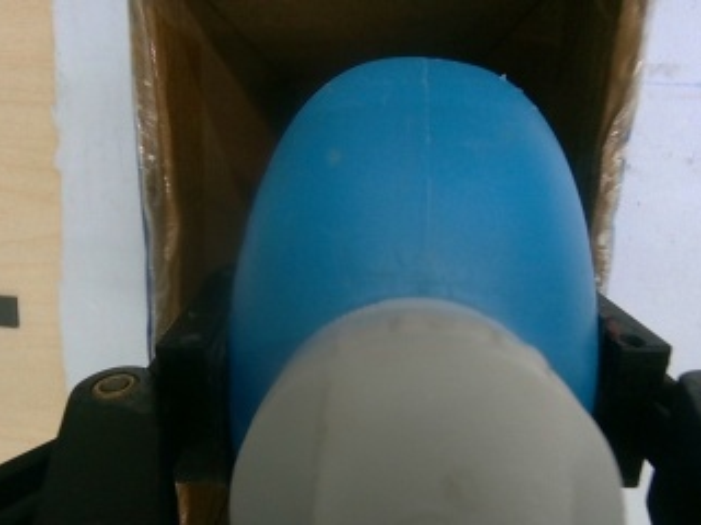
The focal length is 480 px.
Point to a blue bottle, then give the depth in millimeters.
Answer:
(423, 206), 68 millimeters

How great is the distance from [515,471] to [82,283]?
0.293m

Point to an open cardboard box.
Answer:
(187,219)

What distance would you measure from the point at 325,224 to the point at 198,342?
26 mm

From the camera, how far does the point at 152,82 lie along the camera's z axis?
0.332ft

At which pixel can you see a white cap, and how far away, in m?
[423,436], 0.048 m

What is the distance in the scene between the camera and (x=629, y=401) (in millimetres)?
74

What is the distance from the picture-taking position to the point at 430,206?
2.69 inches

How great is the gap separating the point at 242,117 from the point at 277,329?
103mm

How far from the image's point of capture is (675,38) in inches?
9.42

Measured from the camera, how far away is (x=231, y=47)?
142mm

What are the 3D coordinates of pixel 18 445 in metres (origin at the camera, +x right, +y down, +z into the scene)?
(-0.229, 0.126, 0.320)

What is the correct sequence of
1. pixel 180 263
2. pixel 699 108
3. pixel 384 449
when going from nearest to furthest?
pixel 384 449 → pixel 180 263 → pixel 699 108

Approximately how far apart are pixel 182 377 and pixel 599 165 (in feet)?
0.248

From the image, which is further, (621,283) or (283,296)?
(621,283)

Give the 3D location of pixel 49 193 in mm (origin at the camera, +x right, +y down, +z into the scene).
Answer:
(-186, -43, 288)

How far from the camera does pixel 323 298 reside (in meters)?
0.067

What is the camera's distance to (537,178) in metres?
0.074

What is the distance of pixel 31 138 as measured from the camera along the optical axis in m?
0.283

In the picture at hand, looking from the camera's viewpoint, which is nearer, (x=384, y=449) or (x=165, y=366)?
(x=384, y=449)
